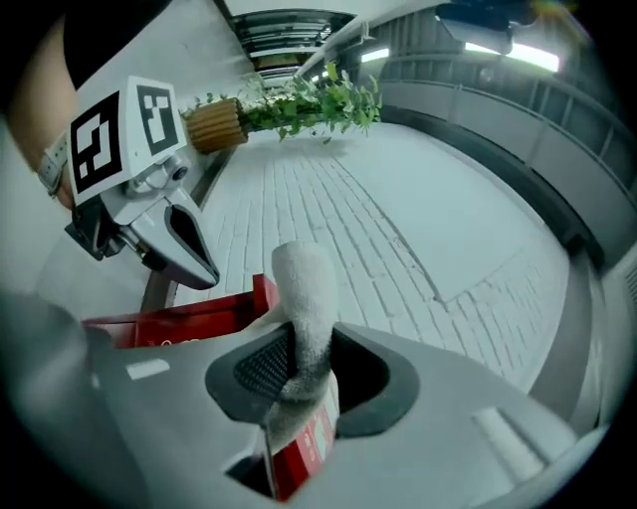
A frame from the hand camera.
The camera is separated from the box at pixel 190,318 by 16 cm.
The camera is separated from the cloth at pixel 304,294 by 10 cm.
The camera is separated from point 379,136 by 144 cm.
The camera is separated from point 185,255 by 11 cm.
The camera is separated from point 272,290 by 18 cm.
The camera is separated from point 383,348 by 6 cm.
